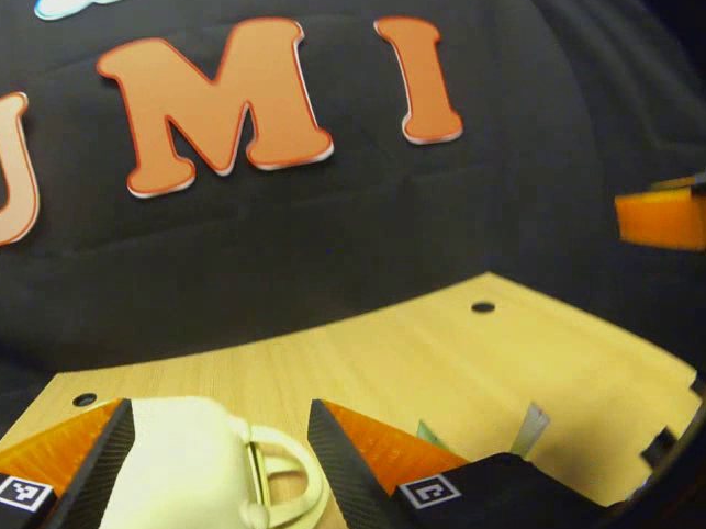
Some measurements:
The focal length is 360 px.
Question: I'm trying to tell which is farther from the camera, the point at (x=32, y=152) or the point at (x=463, y=236). Reply in plain English.
Answer: It would be the point at (x=463, y=236).

Question: Where along the depth axis is the point at (x=281, y=355), counting from the camera? Reply in plain English.
Answer: Depth: 63.3 cm.

Question: How far from the point at (x=414, y=37) is the point at (x=281, y=355)? Reply in plain English.
Answer: They're about 68.8 cm apart.

Question: From the camera, how far is the point at (x=85, y=267)? Reply in plain English.
Answer: Maybe 45.6 cm.

